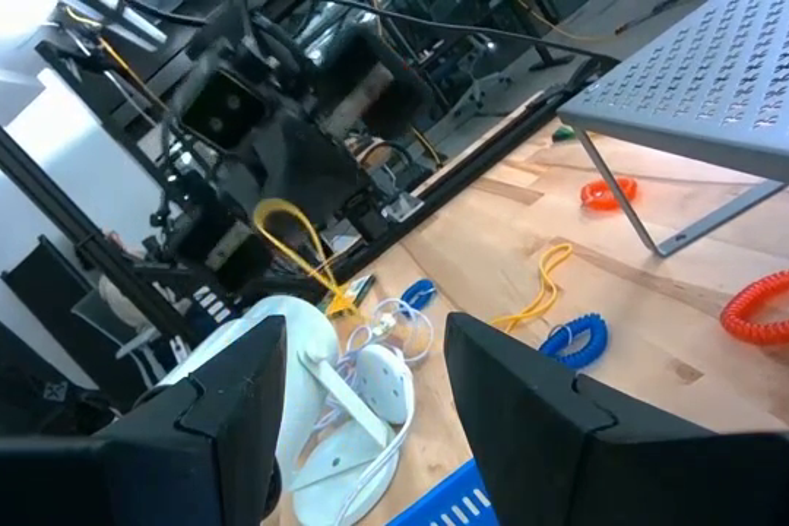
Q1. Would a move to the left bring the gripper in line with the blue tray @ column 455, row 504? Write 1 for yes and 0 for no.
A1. 0

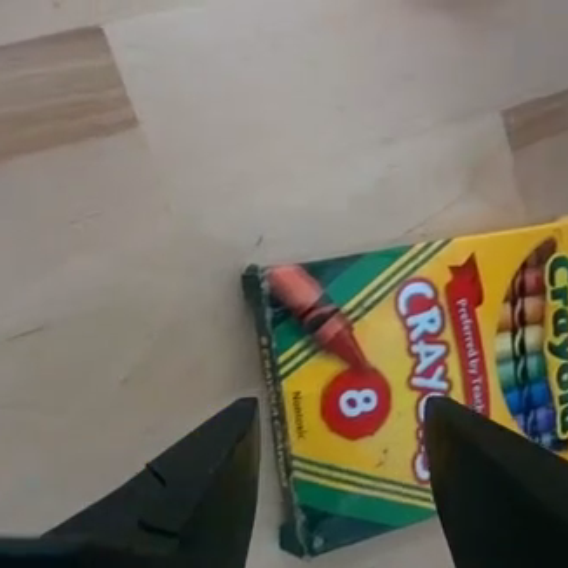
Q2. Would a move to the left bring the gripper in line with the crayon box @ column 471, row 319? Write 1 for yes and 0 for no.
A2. 0

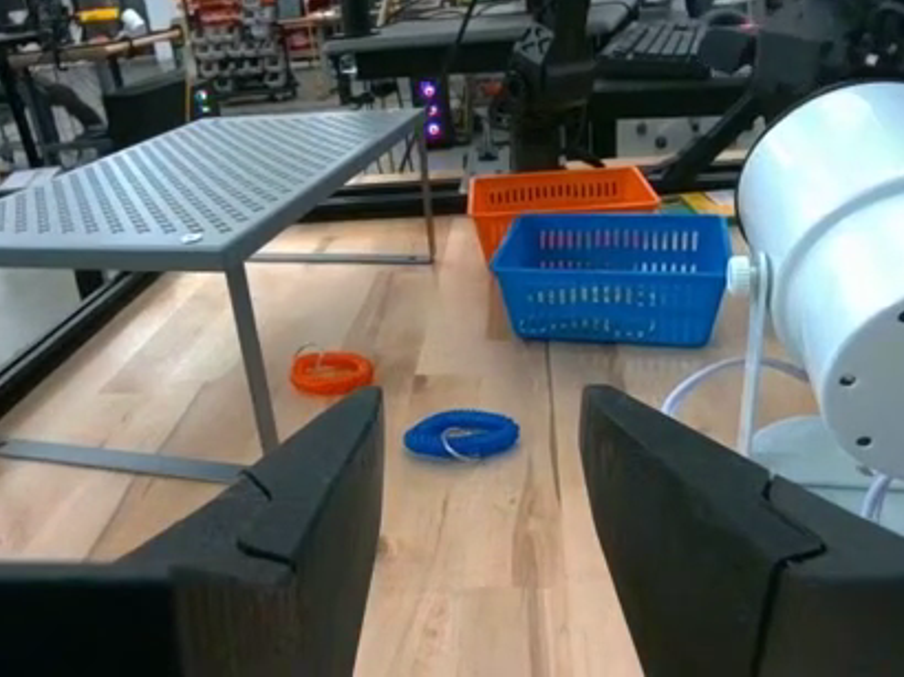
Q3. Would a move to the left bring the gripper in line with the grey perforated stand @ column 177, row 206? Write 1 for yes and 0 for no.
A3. 1

